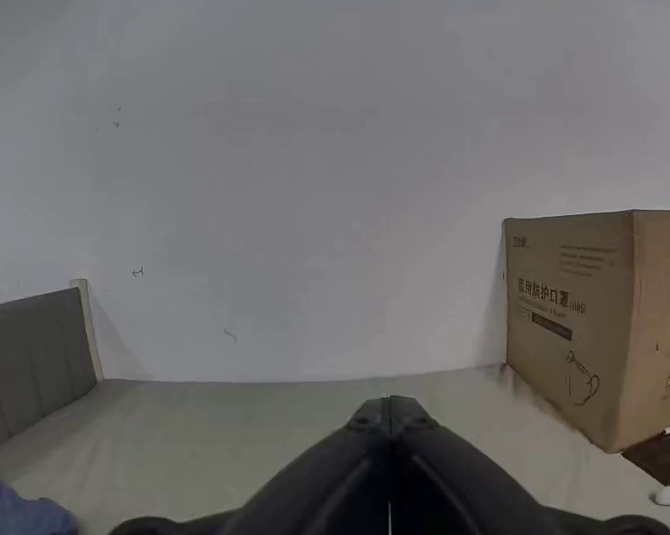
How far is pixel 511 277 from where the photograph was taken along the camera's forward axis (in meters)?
1.039

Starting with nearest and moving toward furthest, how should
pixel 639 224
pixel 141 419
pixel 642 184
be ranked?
1. pixel 639 224
2. pixel 141 419
3. pixel 642 184

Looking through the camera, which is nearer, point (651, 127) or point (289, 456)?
point (289, 456)

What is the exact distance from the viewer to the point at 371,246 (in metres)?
1.091

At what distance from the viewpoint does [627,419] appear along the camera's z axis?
1.615 feet

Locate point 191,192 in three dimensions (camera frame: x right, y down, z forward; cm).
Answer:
(-48.2, -24.5, 110.8)

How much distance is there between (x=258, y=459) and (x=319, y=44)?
1.208 meters

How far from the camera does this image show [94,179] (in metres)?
1.126

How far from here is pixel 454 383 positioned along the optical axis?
3.264 feet

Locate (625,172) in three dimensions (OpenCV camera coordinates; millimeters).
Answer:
(1069, -356, 974)

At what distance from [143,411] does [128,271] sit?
1.636 feet

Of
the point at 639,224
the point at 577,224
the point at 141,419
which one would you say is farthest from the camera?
the point at 141,419

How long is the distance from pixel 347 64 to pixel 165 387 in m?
1.242

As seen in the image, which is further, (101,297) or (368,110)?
(101,297)

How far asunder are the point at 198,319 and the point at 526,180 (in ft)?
3.934

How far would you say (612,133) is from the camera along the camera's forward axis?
964 mm

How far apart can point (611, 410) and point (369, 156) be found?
3.114ft

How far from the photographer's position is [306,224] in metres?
1.096

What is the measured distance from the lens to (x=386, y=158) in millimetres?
1060

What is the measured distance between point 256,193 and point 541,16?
1234 millimetres

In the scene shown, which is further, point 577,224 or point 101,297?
point 101,297

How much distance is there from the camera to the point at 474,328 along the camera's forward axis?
109.7 centimetres

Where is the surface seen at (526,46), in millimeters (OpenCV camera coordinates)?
(656, -796, 963)
